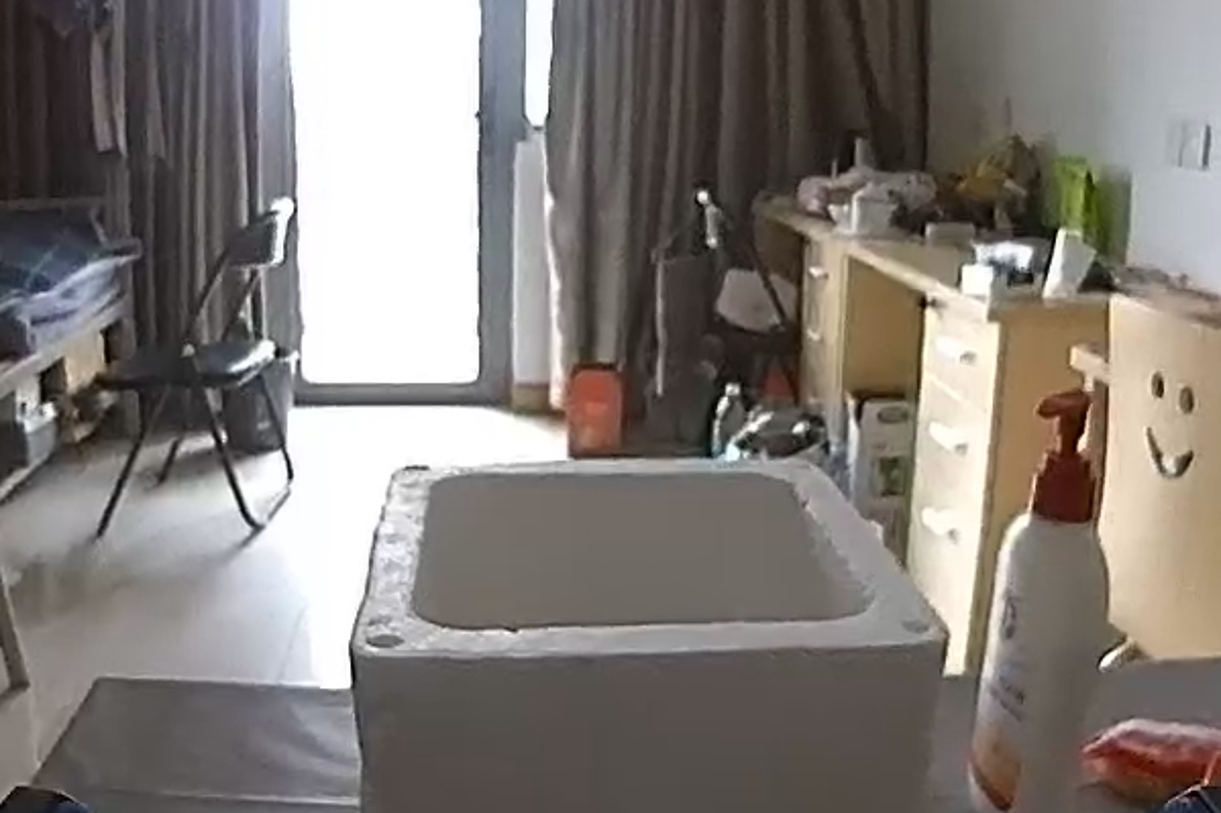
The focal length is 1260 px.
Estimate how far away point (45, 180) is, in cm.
350.4
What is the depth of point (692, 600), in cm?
48.3
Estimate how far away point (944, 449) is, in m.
2.15
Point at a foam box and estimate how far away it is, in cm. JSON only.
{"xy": [645, 785], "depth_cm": 34.1}
